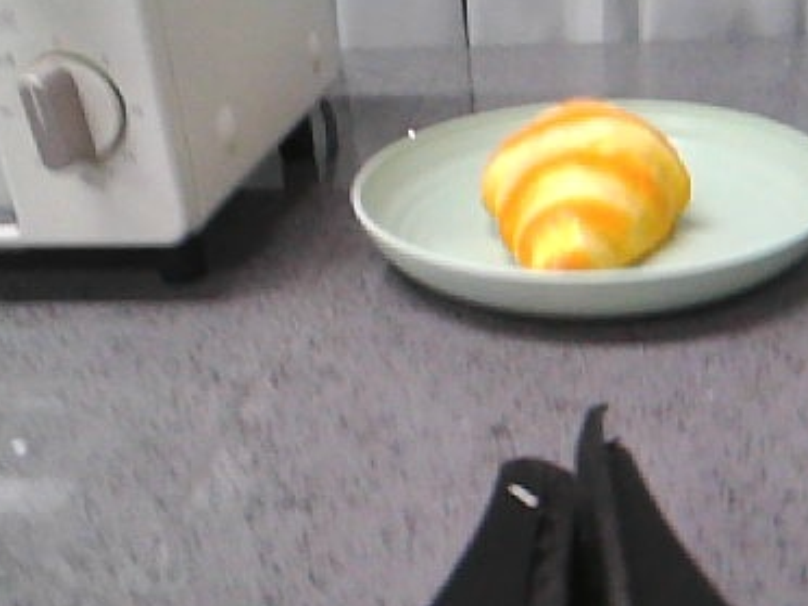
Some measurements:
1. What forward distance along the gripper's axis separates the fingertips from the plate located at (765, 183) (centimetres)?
35.0
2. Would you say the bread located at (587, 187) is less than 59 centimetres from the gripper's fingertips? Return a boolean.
true
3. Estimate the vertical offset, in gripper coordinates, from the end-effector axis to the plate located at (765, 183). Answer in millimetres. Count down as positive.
68
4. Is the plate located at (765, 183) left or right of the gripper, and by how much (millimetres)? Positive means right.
89
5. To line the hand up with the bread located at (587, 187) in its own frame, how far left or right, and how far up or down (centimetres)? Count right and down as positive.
0.9, 4.7
